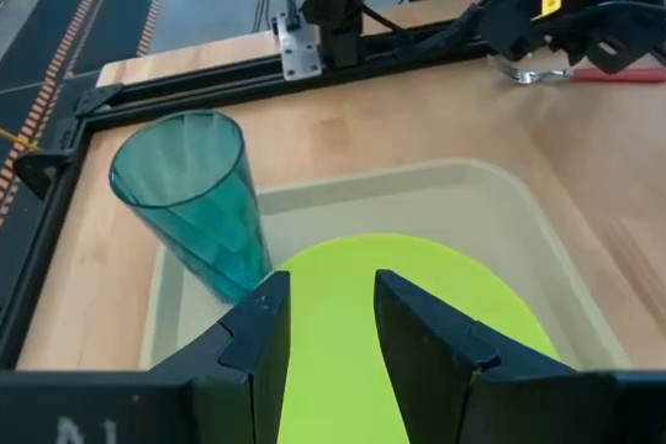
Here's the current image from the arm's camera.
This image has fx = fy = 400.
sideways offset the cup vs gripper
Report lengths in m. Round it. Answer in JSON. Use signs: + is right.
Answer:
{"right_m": -0.07}
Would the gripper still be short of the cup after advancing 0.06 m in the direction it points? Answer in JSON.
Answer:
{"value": true}
